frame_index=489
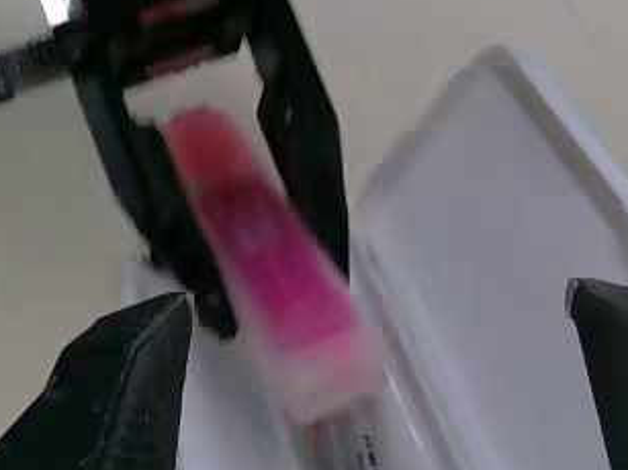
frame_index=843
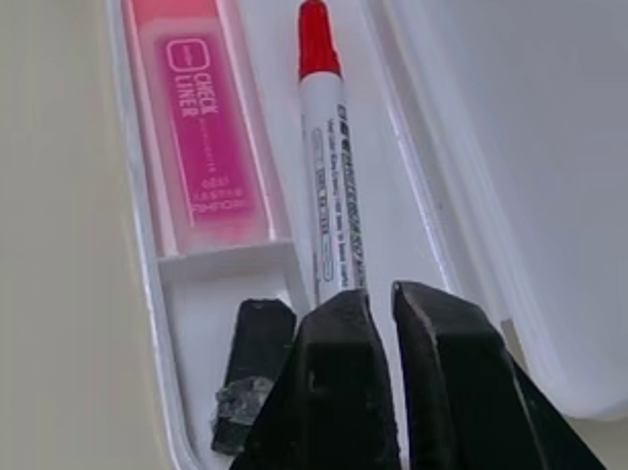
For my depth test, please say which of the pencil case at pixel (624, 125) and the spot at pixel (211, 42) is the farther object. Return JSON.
{"estimate": "spot at pixel (211, 42)"}

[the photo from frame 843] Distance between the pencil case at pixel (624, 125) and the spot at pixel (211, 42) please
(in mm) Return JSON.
{"estimate_mm": 123}

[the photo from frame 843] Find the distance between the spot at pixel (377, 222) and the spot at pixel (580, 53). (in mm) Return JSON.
{"estimate_mm": 71}

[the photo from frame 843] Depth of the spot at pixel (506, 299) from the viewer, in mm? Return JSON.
{"estimate_mm": 217}

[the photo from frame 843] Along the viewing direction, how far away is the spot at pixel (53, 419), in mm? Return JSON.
{"estimate_mm": 193}

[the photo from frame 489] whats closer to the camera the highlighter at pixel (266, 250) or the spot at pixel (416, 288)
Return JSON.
{"estimate": "highlighter at pixel (266, 250)"}

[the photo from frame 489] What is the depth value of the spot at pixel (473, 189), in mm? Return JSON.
{"estimate_mm": 260}

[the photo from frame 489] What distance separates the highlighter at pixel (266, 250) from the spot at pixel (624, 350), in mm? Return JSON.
{"estimate_mm": 121}

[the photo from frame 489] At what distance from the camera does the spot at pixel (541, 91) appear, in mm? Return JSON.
{"estimate_mm": 241}

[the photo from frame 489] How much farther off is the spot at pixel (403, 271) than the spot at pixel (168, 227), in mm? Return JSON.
{"estimate_mm": 96}

